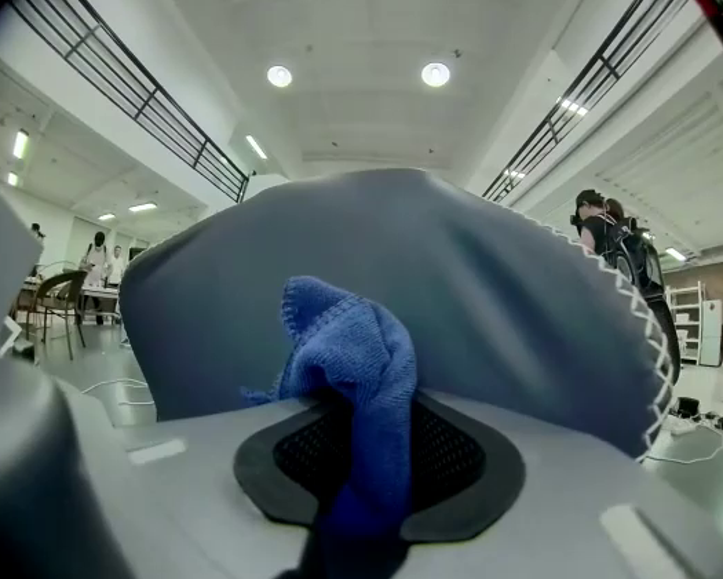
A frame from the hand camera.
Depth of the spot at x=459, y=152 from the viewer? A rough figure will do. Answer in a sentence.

The range from the camera to the spot at x=459, y=152 is 18 ft.

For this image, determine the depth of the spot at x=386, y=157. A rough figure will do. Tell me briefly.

The spot at x=386, y=157 is at a depth of 21 ft.

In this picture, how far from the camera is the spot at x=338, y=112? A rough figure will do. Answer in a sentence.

The camera sees the spot at x=338, y=112 at a depth of 16 ft.

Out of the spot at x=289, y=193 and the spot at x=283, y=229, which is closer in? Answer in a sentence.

Of the spot at x=283, y=229 and the spot at x=289, y=193, the one nearer the lens is the spot at x=283, y=229.

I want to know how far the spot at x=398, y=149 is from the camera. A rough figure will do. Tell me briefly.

The depth of the spot at x=398, y=149 is 20 ft.

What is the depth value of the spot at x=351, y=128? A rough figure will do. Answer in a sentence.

The camera is separated from the spot at x=351, y=128 by 18 ft.

